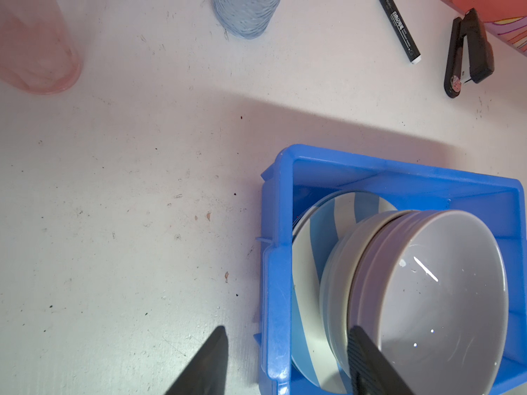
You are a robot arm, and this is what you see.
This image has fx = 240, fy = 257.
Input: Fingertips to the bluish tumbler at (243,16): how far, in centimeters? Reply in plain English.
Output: Measured at the fingertips, my distance to the bluish tumbler at (243,16) is 28.7 cm.
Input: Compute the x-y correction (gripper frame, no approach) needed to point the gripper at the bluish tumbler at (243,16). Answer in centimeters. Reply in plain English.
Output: To center the bluish tumbler at (243,16) on the tool axis, the gripper moves 4.5 cm to the left and 14.3 cm up.
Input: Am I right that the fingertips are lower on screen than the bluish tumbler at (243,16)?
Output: Yes.
